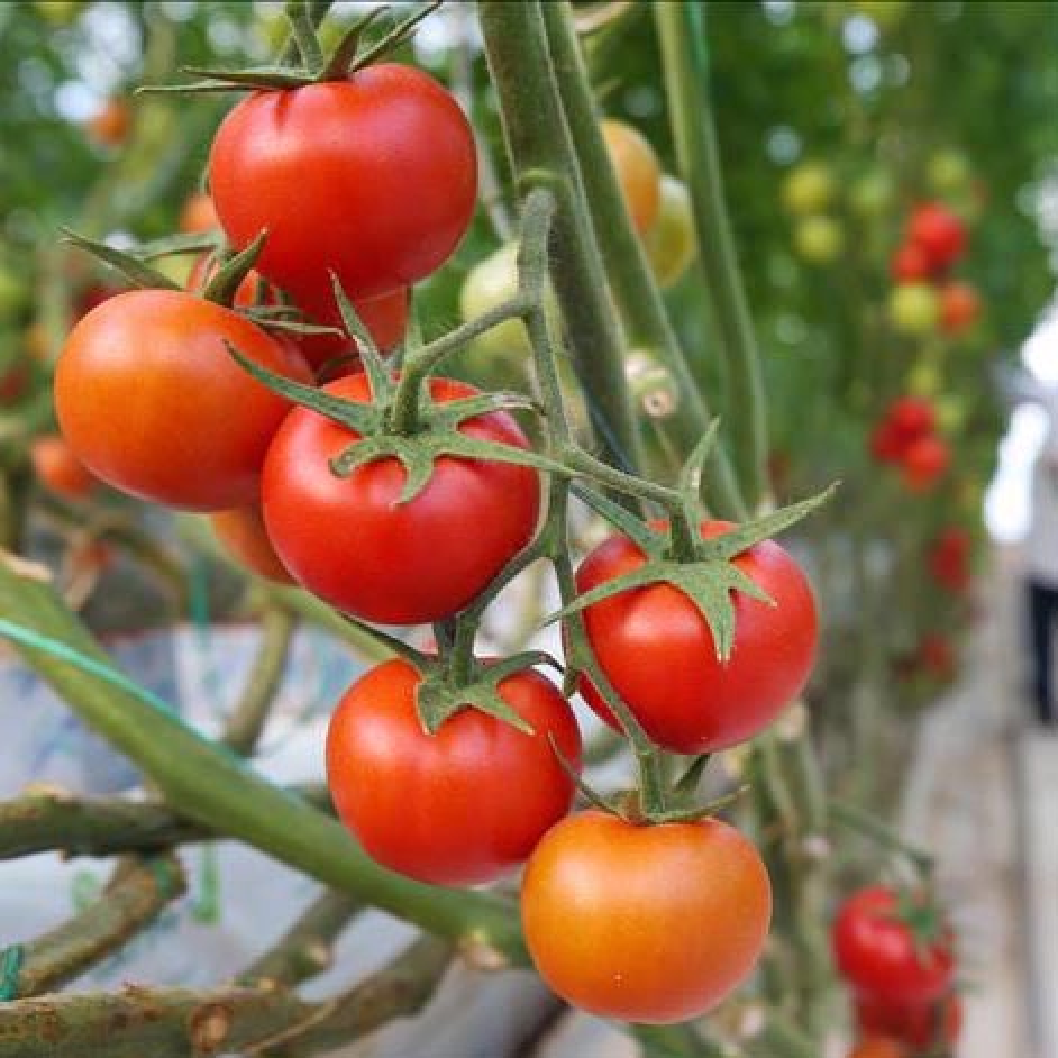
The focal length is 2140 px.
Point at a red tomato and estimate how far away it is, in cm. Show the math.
Pixel: (389, 531)
Edges: (266, 504), (533, 529)
Apparent size = sqrt((533 - 266)^2 + (529 - 504)^2) = 268 px
Real size: about 6.6 cm
Distance = focal length * real size / apparent size = 2140 * 6.6 / 268 = 52.7 cm
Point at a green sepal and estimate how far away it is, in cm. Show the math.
Pixel: (692, 585)
Edges: (544, 618), (773, 600)
Apparent size = sqrt((773 - 544)^2 + (618 - 600)^2) = 230 px
Real size: about 5.8 cm
Distance = focal length * real size / apparent size = 2140 * 5.8 / 230 = 54.0 cm
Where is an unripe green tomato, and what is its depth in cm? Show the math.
Pixel: (493, 295)
Edges: (490, 254), (506, 358)
Apparent size = sqrt((506 - 490)^2 + (358 - 254)^2) = 105 px
Real size: about 3.7 cm
Distance = focal length * real size / apparent size = 2140 * 3.7 / 105 = 75.4 cm
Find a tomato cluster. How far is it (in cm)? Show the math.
Pixel: (910, 443)
Edges: (895, 400), (931, 488)
Apparent size = sqrt((931 - 895)^2 + (488 - 400)^2) = 95 px
Real size: about 9.4 cm
Distance = focal length * real size / apparent size = 2140 * 9.4 / 95 = 211.7 cm
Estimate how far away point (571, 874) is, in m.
0.555
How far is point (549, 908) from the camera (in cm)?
56.0
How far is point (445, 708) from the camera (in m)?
0.564
